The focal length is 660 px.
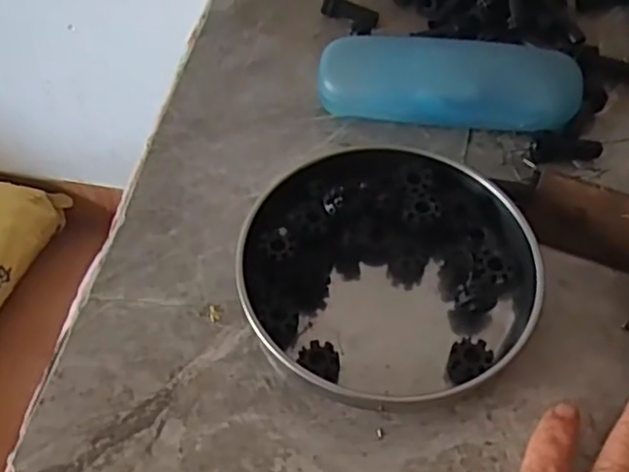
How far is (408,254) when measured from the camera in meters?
0.327

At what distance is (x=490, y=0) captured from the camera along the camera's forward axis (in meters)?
0.443

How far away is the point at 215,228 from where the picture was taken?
13.80 inches

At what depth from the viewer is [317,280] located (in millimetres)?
322

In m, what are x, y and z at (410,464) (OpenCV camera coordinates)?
(0.041, 0.099, 0.283)

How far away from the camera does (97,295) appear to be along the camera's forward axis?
32.7 centimetres

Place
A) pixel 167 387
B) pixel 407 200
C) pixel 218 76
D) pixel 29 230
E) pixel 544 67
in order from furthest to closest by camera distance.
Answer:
pixel 29 230
pixel 218 76
pixel 544 67
pixel 407 200
pixel 167 387

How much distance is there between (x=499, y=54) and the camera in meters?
0.375

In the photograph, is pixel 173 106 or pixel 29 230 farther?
pixel 29 230

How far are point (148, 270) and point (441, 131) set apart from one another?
0.621 feet

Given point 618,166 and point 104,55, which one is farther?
point 104,55

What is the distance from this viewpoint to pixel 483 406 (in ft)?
0.979

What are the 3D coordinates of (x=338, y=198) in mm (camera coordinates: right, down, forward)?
(12, -19, 329)

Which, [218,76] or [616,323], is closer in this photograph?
[616,323]

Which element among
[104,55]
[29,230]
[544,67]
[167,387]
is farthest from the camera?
[29,230]

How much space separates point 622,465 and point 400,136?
0.209 metres

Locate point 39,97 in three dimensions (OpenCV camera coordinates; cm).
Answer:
(-44.8, -22.5, 106.3)

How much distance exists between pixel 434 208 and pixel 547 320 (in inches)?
3.06

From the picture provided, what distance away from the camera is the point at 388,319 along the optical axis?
1.066 feet

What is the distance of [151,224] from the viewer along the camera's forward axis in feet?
1.161

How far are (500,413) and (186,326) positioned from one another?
5.97 inches

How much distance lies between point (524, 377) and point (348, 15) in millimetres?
269

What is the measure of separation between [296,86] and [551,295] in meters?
0.199
